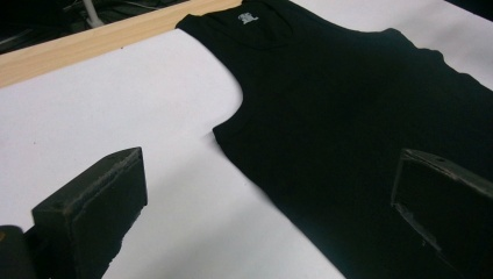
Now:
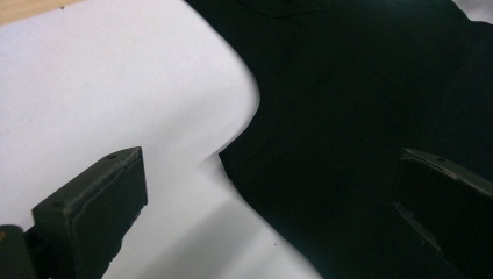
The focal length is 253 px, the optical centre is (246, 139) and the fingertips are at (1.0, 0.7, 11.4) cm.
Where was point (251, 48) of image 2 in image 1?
[241, 69]
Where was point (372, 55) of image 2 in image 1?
[330, 72]
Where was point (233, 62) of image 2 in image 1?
[228, 78]
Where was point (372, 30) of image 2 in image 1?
[333, 56]
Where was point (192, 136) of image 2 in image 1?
[197, 121]
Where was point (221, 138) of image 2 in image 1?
[215, 122]
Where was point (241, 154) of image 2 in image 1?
[227, 131]
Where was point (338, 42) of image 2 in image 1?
[305, 64]
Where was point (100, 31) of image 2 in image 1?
[143, 61]
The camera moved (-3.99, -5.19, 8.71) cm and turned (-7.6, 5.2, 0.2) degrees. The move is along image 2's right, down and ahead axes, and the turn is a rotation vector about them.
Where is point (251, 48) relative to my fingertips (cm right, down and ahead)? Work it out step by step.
Match in image 1: (241, 69)
Lens distortion: small
With the camera's turn undone = (241, 69) rotated by (7.6, -5.2, -0.2) degrees = (217, 31)
Disparity in x = 217 − 251 = -34 px
Pixels from centre = 217 − 246 = -29 px
Depth = (focal length × move right − pixels from centre × move ahead) / disparity = (253 × (-3.99) − (-29) × 8.71) / (-34) = (-1009.47 − (-252.59)) / (-34) = -756.88 / (-34) = 22.3 cm
Right of the camera = (x − centre x) × depth / focal length = (251 − 246) × 22.3 / 253 = 0.4 cm
Down from the camera = (y − centre y) × depth / focal length = (48 − 139) × 22.3 / 253 = -8.0 cm
Offset = (right, down, depth) − fingertips = (0.4, -8.0, 22.3) − (1.0, 0.7, 11.4) = (-0.6, -8.7, 10.9) cm
Between the fingers? no
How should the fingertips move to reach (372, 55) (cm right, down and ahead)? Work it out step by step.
Match in image 1: (330, 72)
Lens distortion: small
With the camera's turn undone = (330, 72) rotated by (7.6, -5.2, -0.2) degrees = (308, 37)
Disparity in x = 308 − 372 = -64 px
Pixels from centre = 308 − 246 = 62 px
Depth = (focal length × move right − pixels from centre × move ahead) / disparity = (253 × (-3.99) − 62 × 8.71) / (-64) = (-1009.47 − 540.02) / (-64) = -1549.49 / (-64) = 24.2 cm
Right of the camera ≈ 12.1 cm
Down from the camera ≈ -8.2 cm
Offset = (right, down, depth) − fingertips = (12.1, -8.2, 24.2) − (1.0, 0.7, 11.4) = (11.1, -8.9, 12.8) cm
Between the fingers? no
